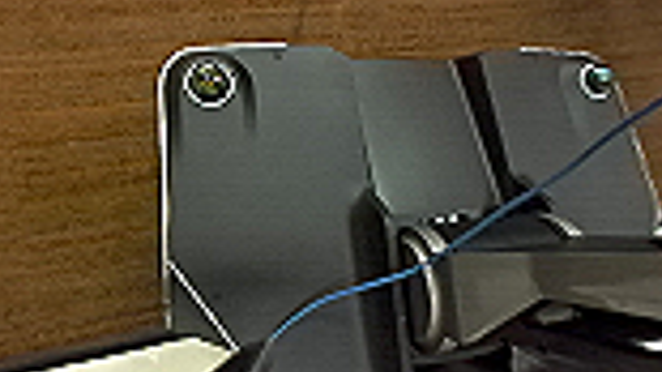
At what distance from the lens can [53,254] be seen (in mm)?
608

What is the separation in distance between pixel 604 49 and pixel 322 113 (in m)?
0.827

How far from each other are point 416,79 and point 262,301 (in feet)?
1.206

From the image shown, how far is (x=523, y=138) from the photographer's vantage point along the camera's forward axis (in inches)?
20.48

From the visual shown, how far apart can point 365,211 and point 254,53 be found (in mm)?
224

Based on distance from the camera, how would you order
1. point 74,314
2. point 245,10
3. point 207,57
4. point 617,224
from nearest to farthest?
point 207,57
point 617,224
point 74,314
point 245,10

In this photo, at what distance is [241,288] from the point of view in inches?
15.02

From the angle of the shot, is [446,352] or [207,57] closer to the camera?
[446,352]

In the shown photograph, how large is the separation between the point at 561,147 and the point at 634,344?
14.15 inches

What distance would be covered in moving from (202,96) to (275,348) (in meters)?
0.272

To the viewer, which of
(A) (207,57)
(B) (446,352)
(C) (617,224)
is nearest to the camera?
(B) (446,352)

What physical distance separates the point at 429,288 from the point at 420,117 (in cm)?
26.3

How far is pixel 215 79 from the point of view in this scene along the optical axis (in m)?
0.428

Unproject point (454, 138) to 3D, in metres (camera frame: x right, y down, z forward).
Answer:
(0.168, -0.064, 0.529)

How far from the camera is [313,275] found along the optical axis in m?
0.396

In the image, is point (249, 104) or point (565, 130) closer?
point (249, 104)

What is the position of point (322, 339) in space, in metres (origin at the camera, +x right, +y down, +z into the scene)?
(-0.009, 0.151, 0.376)

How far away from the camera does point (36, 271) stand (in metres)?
0.568

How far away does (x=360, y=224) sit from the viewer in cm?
42.2

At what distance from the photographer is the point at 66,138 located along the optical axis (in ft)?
1.766

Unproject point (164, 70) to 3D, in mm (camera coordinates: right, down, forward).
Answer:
(-182, -126, 425)

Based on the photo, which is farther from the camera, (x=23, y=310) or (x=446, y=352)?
(x=23, y=310)

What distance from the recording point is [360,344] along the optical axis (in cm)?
38.0
